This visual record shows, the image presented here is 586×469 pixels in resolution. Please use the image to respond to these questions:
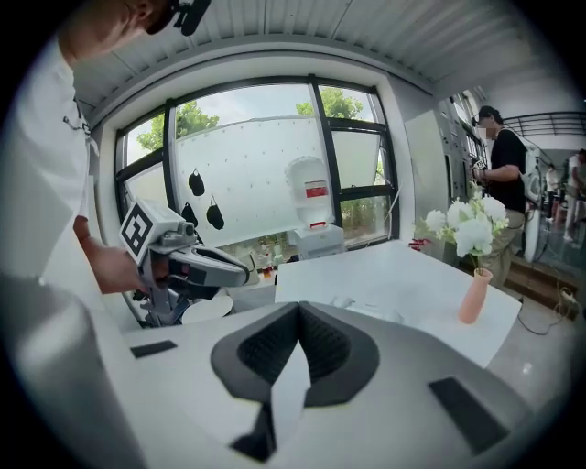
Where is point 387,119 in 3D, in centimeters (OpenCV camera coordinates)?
(120.1, -150.3, 132.5)

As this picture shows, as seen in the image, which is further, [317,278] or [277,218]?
[277,218]

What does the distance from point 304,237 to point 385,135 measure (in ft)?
6.017

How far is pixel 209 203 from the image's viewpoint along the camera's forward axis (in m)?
1.279

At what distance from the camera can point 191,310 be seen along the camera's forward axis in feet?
2.729

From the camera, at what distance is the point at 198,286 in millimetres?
182

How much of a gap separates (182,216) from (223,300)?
3.151ft

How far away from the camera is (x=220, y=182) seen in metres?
1.267

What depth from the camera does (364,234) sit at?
1844 millimetres

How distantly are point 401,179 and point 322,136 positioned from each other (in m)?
1.125

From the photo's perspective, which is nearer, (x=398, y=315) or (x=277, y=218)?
(x=398, y=315)

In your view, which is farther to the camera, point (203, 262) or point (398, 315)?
point (398, 315)

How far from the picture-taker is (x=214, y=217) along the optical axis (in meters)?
1.280

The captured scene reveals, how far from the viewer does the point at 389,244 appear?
0.739 metres

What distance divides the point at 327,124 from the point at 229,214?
143.2 cm

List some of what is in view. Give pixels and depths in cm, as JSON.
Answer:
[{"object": "pack", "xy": [367, 308], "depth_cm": 31.0}]

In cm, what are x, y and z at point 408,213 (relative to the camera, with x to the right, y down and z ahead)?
(139.3, -23.4, 144.3)

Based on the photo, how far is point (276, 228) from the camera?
147.6 cm
